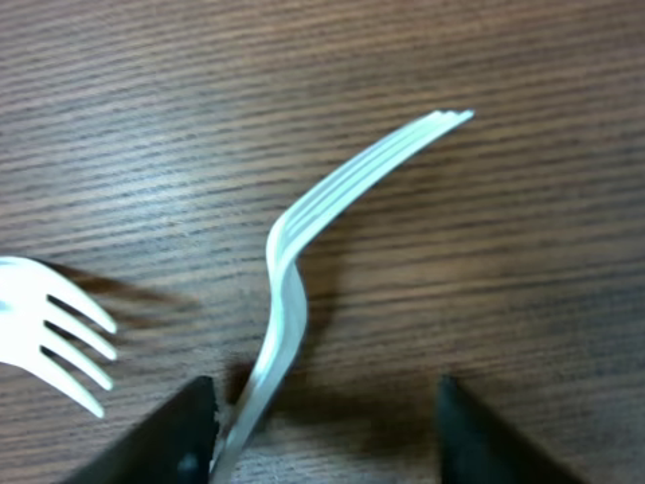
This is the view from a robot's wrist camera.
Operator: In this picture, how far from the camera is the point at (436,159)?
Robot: 9.6 centimeters
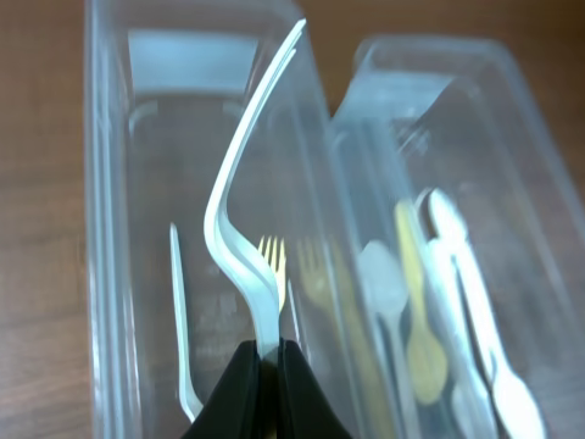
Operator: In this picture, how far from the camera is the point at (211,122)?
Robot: 32.4 centimeters
